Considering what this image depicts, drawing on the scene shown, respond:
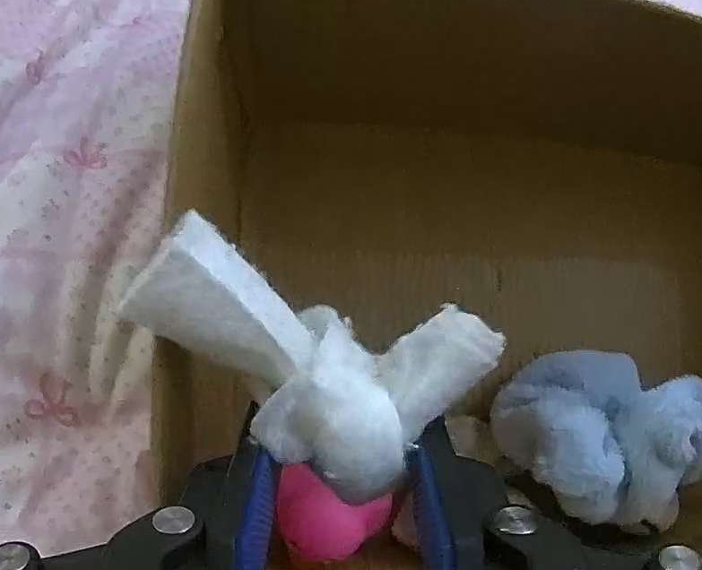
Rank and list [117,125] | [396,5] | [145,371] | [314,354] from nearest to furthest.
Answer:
[314,354]
[396,5]
[145,371]
[117,125]

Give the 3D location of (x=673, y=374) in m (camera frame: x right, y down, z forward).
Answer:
(0.150, 0.042, 0.223)

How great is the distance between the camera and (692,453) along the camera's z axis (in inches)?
5.95

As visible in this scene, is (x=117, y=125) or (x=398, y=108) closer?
(x=398, y=108)

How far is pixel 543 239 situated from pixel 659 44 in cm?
10.0

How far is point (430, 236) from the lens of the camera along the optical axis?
0.225 metres

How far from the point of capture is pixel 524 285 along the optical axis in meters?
0.225

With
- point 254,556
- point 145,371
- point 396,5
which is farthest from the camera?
point 145,371

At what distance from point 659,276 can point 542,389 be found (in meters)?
0.097

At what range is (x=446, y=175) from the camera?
9.05 inches

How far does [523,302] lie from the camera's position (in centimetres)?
22.4

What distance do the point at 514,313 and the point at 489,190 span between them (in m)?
0.054

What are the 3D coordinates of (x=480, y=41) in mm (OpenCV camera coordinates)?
(43, -80, 167)

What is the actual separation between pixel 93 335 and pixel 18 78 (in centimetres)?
16.8

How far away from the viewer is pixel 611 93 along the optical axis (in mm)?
190

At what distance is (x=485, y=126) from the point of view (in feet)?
0.748

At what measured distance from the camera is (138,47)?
1.024 feet

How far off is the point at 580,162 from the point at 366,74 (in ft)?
0.372

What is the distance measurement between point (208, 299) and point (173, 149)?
3.5 cm

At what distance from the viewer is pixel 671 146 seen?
0.749 ft

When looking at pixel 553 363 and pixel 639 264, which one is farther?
pixel 639 264

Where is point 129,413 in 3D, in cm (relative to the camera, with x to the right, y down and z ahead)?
(-9.1, 5.3, 21.0)

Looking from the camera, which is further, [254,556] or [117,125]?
[117,125]
